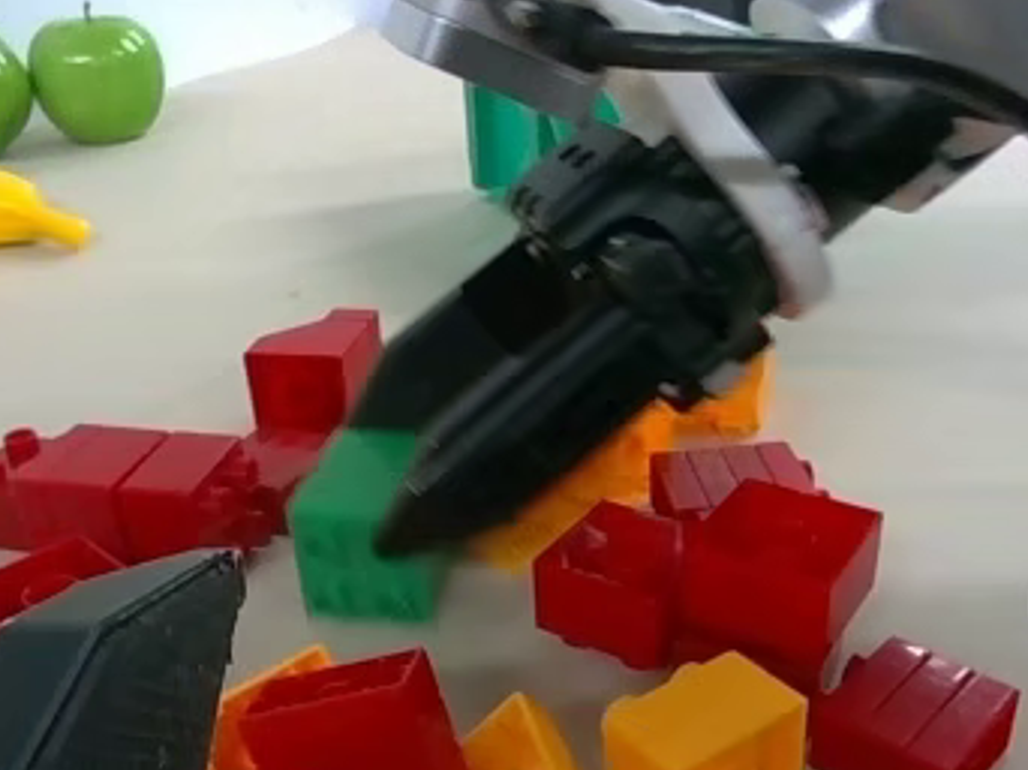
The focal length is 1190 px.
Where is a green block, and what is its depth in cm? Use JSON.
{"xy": [341, 503], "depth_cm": 26.3}
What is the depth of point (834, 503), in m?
0.246
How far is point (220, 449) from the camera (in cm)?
28.8
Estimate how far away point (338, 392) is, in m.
0.313
